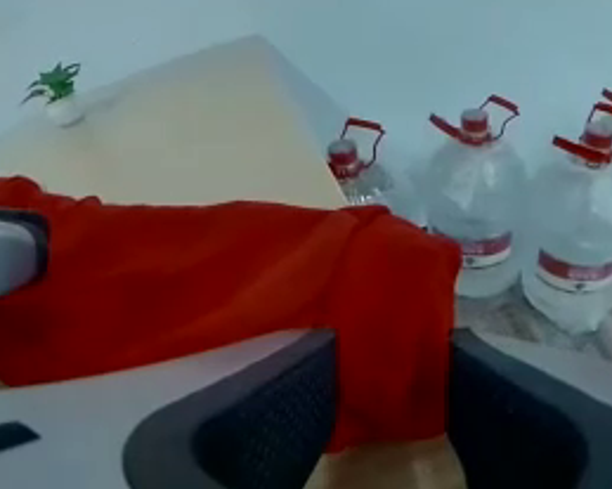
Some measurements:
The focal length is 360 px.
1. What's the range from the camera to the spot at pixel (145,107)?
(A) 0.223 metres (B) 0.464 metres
B
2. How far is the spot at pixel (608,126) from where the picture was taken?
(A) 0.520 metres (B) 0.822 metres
A
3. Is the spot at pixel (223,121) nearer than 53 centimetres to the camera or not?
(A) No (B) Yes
B
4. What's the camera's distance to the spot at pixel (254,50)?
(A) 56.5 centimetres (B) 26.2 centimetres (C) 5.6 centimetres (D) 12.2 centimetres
A
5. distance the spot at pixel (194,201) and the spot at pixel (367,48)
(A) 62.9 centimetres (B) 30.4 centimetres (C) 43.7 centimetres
A
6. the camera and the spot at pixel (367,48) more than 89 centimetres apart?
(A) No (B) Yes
A
